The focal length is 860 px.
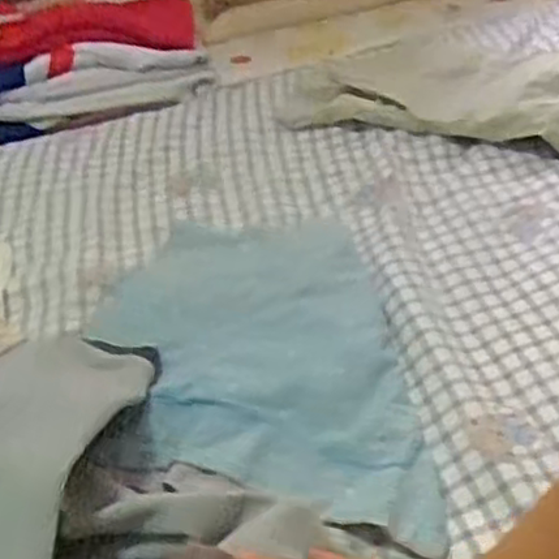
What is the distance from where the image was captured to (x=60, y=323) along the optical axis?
77.7 cm

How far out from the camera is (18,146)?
108.8 cm

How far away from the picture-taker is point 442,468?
0.60 meters

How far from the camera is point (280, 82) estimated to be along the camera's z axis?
42.82 inches

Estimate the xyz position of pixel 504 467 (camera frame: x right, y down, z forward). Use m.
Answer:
(0.155, 0.129, 0.575)

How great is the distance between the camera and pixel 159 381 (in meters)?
0.67

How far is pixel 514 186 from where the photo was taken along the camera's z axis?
2.792 feet

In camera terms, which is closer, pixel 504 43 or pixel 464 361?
pixel 464 361

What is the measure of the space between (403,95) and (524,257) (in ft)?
0.91

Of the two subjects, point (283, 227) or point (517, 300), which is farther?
point (283, 227)

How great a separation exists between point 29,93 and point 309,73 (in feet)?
1.16

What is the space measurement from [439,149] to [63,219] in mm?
405

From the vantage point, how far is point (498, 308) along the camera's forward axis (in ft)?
2.34

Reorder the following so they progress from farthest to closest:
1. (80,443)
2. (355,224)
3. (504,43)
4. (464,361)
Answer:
(504,43)
(355,224)
(464,361)
(80,443)

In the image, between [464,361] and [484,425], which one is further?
[464,361]

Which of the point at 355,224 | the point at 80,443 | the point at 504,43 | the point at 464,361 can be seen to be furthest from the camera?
the point at 504,43

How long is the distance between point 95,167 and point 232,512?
53.5 centimetres

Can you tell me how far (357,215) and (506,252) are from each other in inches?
6.01

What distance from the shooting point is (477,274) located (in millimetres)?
759

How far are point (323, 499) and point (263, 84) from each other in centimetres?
67.5

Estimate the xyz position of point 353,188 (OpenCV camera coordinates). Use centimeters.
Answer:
(7.8, -9.4, 88.6)

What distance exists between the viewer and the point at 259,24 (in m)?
1.30

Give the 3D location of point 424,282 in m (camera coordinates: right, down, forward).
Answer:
(0.126, 0.002, 0.739)
